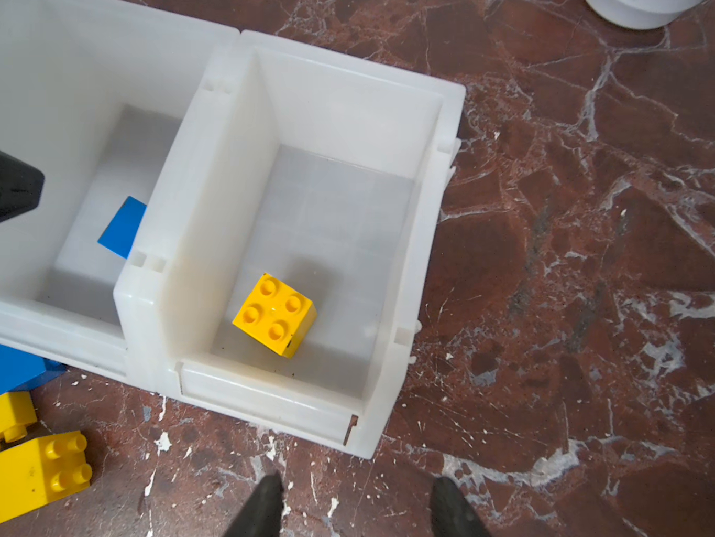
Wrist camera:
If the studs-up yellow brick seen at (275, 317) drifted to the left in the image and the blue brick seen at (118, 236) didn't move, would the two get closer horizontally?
yes
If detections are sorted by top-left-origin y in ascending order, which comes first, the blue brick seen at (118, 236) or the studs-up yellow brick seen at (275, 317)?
the blue brick
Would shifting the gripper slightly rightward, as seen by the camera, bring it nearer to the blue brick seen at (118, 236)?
no
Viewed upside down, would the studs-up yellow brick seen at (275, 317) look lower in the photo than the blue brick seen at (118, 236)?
no
